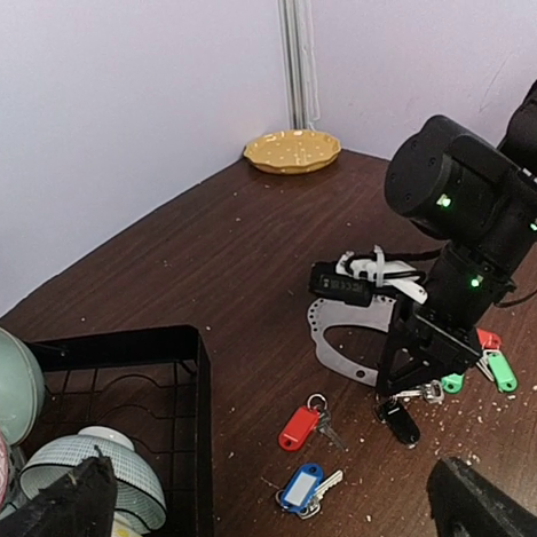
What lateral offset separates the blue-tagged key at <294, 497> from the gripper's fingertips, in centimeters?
1.8 centimeters right
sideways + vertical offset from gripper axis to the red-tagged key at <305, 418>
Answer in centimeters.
2.9 centimeters right; 16.5 centimeters down
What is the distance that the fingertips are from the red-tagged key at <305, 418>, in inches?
10.1 inches
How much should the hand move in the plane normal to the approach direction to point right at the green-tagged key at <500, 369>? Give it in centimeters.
23.6 centimeters right; 13.5 centimeters down
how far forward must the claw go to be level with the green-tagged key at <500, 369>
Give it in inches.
8.5 inches
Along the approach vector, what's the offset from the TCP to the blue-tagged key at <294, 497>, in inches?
4.7 inches
